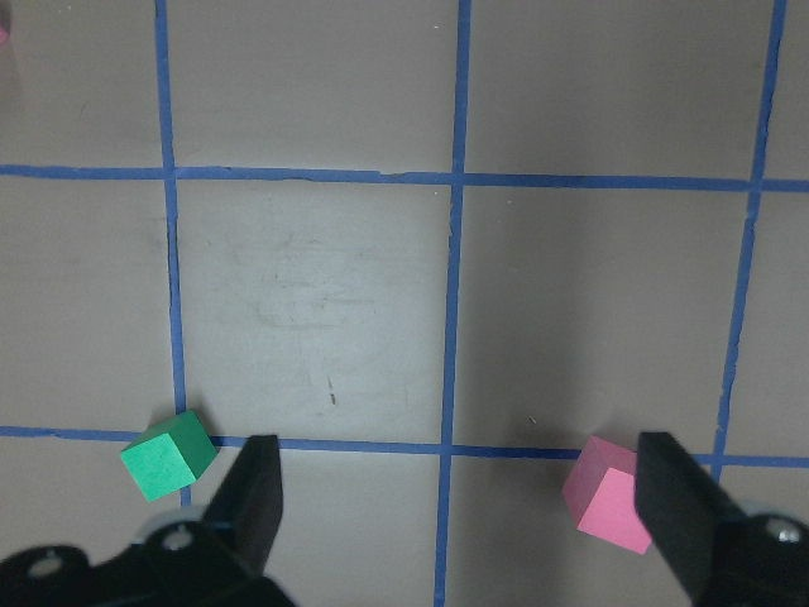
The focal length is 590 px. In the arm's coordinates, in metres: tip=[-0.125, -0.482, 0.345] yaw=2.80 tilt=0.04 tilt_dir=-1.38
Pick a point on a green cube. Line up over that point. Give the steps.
Green cube: at (167, 454)
Going straight down, the gripper lands at: (446, 277)
Offset right in the picture ≈ -0.233 m
Offset up in the picture ≈ -0.139 m
Picture right, in the arm's axes = (cos(yaw), sin(yaw)) = (cos(2.80), sin(2.80)) = (-0.942, 0.335)
Picture up, in the arm's axes = (-sin(yaw), cos(yaw)) = (-0.335, -0.942)
Move = offset right × picture right + offset up × picture up = -0.233 × (-0.942, 0.335) + (-0.139) × (-0.335, -0.942) = (0.266, 0.053) m
New position = tip + move = (-0.125, -0.482) + (0.266, 0.053) = (0.141, -0.429) m
Length of the move = √(0.266² + 0.053²) = 0.271 m
Lined up before the move (within 0.02 m)? 0.271 ≥ 0.02, so no
